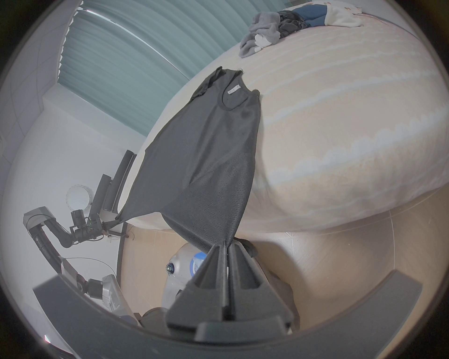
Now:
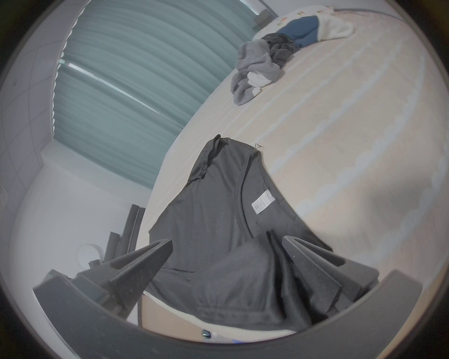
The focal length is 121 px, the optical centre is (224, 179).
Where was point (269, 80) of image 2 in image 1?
[270, 43]
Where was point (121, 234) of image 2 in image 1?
[112, 177]
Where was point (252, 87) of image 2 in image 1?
[256, 46]
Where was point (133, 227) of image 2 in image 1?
[125, 171]
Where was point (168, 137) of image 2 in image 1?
[173, 87]
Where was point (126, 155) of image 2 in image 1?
[129, 99]
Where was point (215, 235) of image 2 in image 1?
[196, 127]
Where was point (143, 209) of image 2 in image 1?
[135, 155]
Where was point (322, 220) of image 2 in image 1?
[263, 101]
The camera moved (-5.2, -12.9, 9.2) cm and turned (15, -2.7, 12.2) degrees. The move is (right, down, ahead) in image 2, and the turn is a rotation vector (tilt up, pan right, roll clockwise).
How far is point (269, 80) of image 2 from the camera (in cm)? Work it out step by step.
Same point in image 1: (270, 43)
Lens distortion: too large to triangulate
Estimated depth: about 26.8 cm
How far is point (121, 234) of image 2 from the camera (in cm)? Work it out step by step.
Same point in image 1: (112, 177)
Lens distortion: too large to triangulate
Estimated depth: about 164.4 cm
